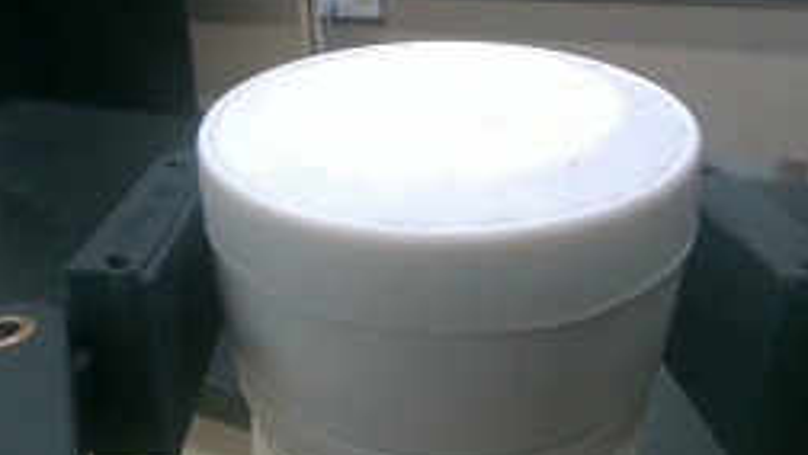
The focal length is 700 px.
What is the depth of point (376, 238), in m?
0.061
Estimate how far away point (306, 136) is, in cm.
7.6
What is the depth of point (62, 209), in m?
0.314
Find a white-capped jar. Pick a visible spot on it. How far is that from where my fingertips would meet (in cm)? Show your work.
Where the fingertips would meet: pixel (419, 182), depth ≈ 11.2 cm
White-capped jar: pixel (447, 238), depth ≈ 6.0 cm
Forward = object depth − fingertip depth = 6.0 − 11.2 = -5.2 cm
Right of the fingertips ≈ -0.2 cm
Down from the fingertips ≈ 0.2 cm
Distance = √(forward² + right² + down²) = √((-5.2)² + (-0.2)² + 0.2²) = 5.2 cm
